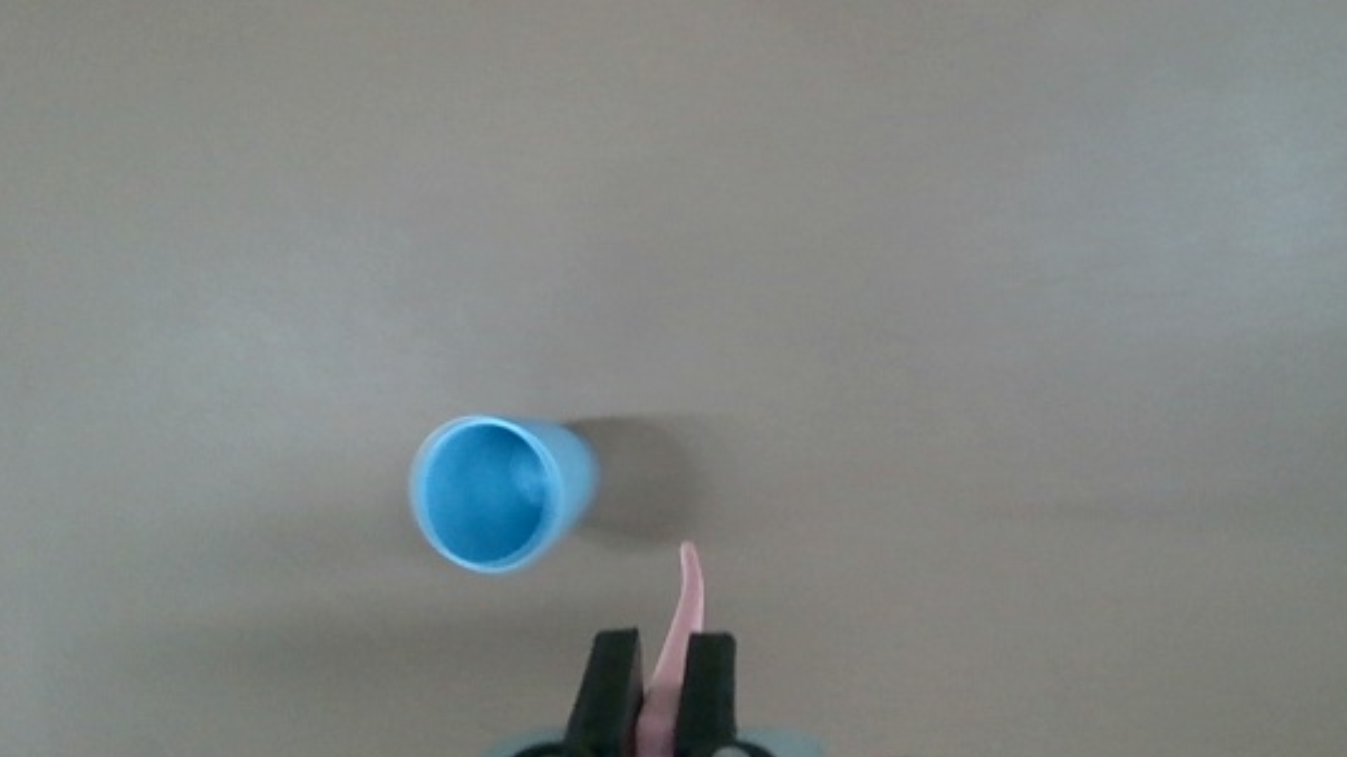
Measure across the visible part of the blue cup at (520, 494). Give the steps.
True size ≈ 10.0 cm
Endpoints: (409, 494), (594, 494)
Apparent size = 594 - 409 = 185 px
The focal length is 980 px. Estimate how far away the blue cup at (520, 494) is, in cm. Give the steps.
Depth = focal length × true size / apparent size = 980 × 10.0 / 185 = 53.0 cm
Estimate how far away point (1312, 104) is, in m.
0.52
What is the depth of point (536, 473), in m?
0.58
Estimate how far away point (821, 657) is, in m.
0.57
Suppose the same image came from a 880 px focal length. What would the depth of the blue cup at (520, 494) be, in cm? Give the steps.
Depth = focal length × true size / apparent size = 880 × 10.0 / 185 = 47.6 cm
